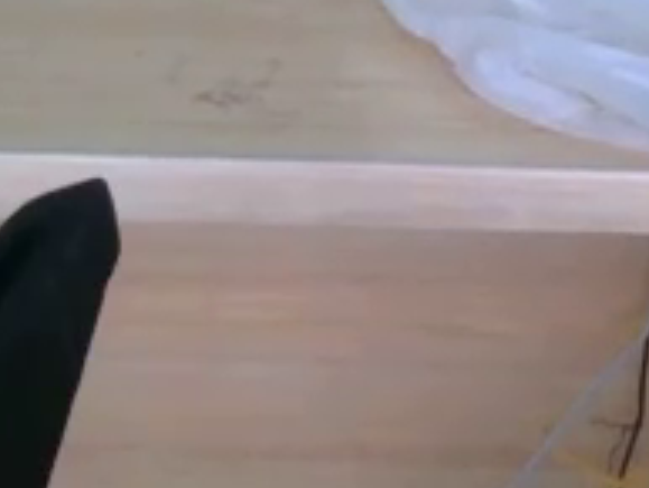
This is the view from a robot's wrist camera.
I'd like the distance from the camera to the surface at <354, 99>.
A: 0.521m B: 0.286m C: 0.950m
B
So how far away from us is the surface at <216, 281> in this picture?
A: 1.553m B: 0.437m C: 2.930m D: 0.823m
D
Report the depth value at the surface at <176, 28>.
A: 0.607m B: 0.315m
B
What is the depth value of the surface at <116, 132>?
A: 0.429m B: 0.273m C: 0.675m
B
